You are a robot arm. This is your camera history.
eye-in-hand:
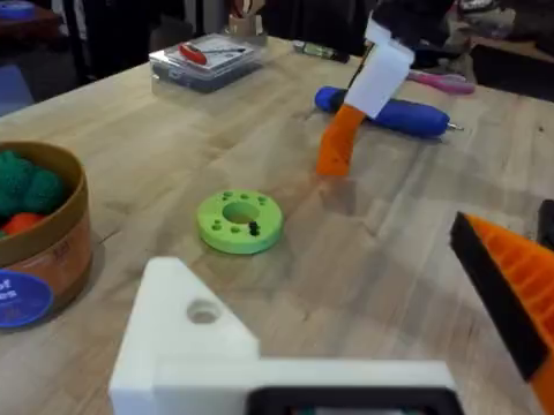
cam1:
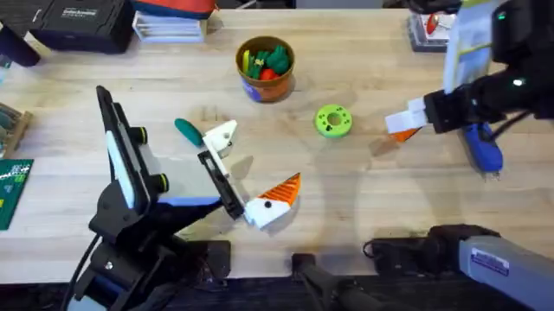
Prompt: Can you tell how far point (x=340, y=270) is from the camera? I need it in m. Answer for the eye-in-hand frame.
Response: Roughly 0.408 metres.

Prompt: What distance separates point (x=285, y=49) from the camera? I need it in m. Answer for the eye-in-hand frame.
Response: Close to 0.951 metres.

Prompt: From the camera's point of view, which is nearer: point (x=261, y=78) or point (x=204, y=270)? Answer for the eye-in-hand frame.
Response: I'd say point (x=204, y=270).

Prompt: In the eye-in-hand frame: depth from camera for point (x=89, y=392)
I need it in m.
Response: Its depth is about 0.285 metres.

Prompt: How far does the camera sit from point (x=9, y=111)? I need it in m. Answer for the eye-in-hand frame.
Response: It's about 1.463 metres away.

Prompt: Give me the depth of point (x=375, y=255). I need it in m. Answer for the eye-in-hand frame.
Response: That's 0.431 metres.

